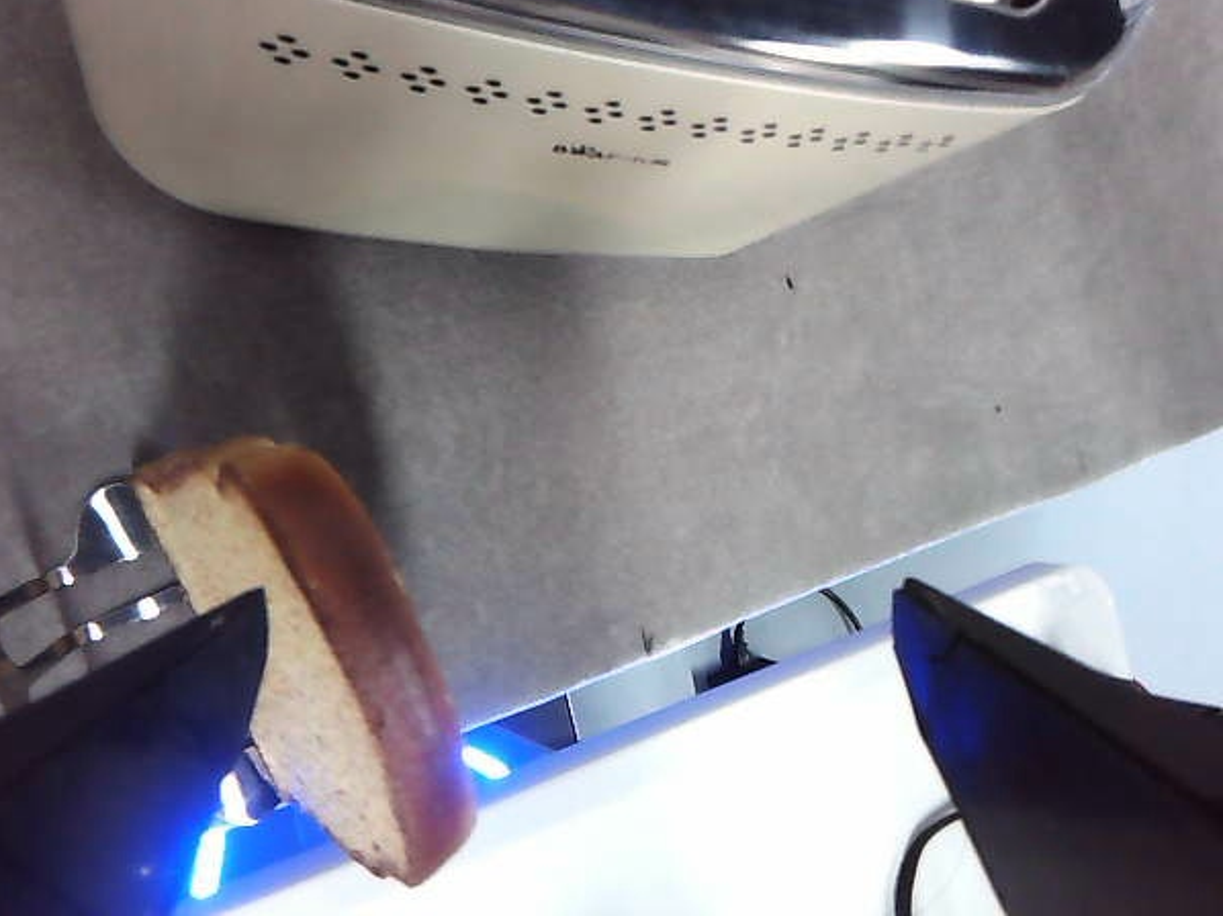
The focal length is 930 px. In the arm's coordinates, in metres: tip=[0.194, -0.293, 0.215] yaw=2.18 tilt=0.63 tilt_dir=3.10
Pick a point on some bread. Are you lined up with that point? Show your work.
Bread: at (356, 730)
Going straight down, the gripper lands at: (344, 575)
Error right in the picture ≈ -0.036 m
Error up in the picture ≈ -0.009 m
Picture right, in the arm's axes = (cos(yaw), sin(yaw)) = (cos(2.18), sin(2.18)) = (-0.572, 0.820)
Picture up, in the arm's axes = (-sin(yaw), cos(yaw)) = (-0.820, -0.572)
Move = error right × picture right + error up × picture up = -0.036 × (-0.572, 0.820) + (-0.009) × (-0.820, -0.572) = (0.028, -0.024) m
Goal = tip + move = (0.194, -0.293) + (0.028, -0.024) = (0.222, -0.317) m
Distance to move = √(0.028² + (-0.024)²) = 0.037 m
Lined up (within 0.02 m)? 0.037 ≥ 0.02, so no
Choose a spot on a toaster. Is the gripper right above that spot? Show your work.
Toaster: at (520, 93)
Going straight down, the gripper lands at: (344, 575)
Error right in the picture ≈ 0.008 m
Error up in the picture ≈ 0.104 m
Picture right, in the arm's axes = (cos(yaw), sin(yaw)) = (cos(2.18), sin(2.18)) = (-0.572, 0.820)
Picture up, in the arm's axes = (-sin(yaw), cos(yaw)) = (-0.820, -0.572)
Move = error right × picture right + error up × picture up = 0.008 × (-0.572, 0.820) + 0.104 × (-0.820, -0.572) = (-0.090, -0.053) m
Goal = tip + move = (0.194, -0.293) + (-0.090, -0.053) = (0.104, -0.346) m
Distance to move = √((-0.090)² + (-0.053)²) = 0.104 m
Lined up (within 0.02 m)? 0.104 ≥ 0.02, so no
